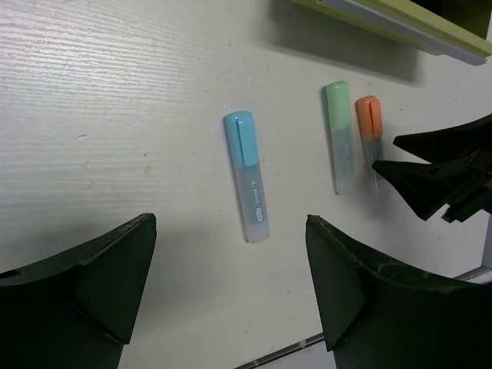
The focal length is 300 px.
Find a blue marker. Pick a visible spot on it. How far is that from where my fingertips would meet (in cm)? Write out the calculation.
Where the fingertips would meet: at (229, 221), depth ≈ 14.9 cm
Blue marker: at (240, 122), depth ≈ 24.4 cm
Forward = object depth - fingertip depth = 24.4 - 14.9 = 9.5 cm
Right of the fingertips ≈ 0.5 cm
Down from the fingertips ≈ -6.9 cm
Distance = sqrt(forward^2 + right^2 + down^2) = sqrt(9.5^2 + 0.5^2 + (-6.9)^2) = 11.8 cm
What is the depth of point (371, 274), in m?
0.076
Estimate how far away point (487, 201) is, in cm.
25.2
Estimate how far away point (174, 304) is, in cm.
25.6
